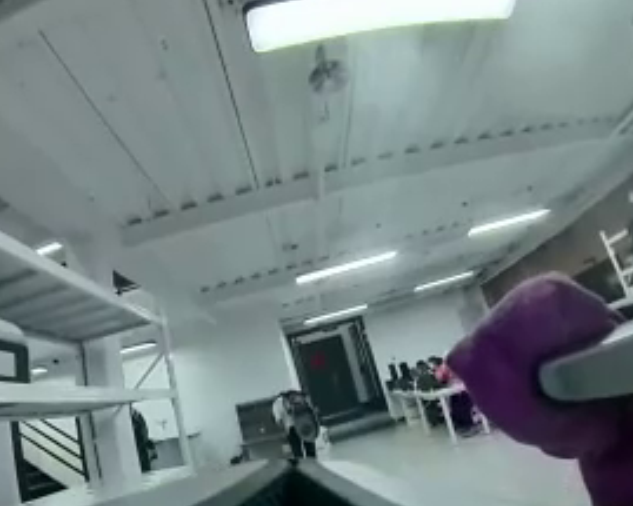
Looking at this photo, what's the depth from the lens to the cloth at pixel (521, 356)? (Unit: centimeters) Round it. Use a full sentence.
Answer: The cloth at pixel (521, 356) appears at a camera distance of 19 centimeters.
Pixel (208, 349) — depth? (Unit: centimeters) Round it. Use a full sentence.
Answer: Pixel (208, 349) appears at a camera distance of 496 centimeters.
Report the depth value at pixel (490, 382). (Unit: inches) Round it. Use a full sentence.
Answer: The distance from the camera to pixel (490, 382) is 8 inches.
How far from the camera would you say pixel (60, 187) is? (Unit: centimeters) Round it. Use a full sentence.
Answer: Along the camera's viewing axis, pixel (60, 187) is 195 centimeters out.
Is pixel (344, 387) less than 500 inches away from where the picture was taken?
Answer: yes
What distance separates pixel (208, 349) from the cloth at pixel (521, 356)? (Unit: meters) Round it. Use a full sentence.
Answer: The vector from pixel (208, 349) to the cloth at pixel (521, 356) has a length of 5.26 meters.
